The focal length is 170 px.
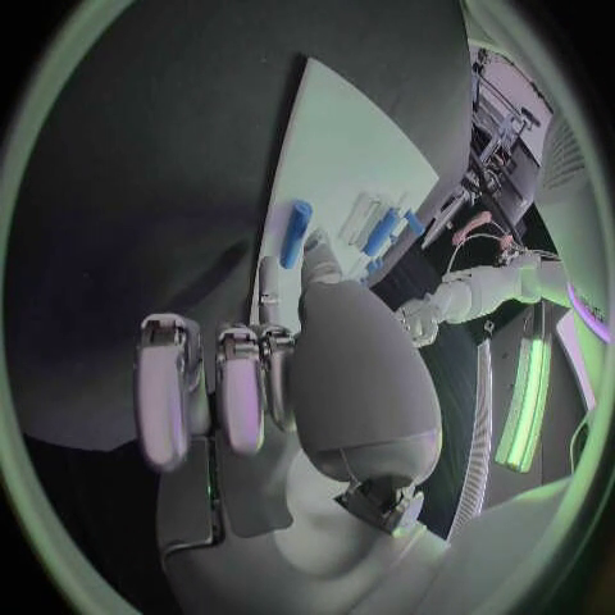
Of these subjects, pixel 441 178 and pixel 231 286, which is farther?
pixel 441 178

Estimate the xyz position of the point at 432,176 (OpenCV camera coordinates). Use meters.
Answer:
(0.248, -0.201, 0.238)

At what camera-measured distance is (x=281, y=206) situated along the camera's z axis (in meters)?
0.116

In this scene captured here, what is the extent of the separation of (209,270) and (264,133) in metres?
0.086

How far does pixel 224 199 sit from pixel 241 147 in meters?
0.026

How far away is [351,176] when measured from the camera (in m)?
0.133

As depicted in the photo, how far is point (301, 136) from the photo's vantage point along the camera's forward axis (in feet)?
0.274

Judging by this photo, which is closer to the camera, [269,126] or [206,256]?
[269,126]

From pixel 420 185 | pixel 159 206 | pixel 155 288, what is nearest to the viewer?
pixel 159 206

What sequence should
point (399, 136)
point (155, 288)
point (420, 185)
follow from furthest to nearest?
point (420, 185) → point (399, 136) → point (155, 288)

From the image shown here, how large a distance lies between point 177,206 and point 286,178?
68 millimetres

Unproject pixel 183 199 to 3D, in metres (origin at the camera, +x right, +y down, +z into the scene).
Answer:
(-0.063, -0.046, 0.071)

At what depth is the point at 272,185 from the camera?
10.1cm

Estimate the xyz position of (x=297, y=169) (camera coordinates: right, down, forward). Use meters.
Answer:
(-0.003, -0.073, 0.100)

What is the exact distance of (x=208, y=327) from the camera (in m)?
0.167

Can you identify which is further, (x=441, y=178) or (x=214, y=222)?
(x=441, y=178)

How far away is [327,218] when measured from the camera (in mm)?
160

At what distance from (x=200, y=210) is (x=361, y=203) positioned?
0.158m

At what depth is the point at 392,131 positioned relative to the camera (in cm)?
11.1

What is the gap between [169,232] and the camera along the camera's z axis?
0.078 meters

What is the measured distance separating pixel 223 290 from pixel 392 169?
0.677 ft

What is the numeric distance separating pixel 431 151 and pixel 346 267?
20.9cm

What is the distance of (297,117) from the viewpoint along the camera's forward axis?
0.238ft
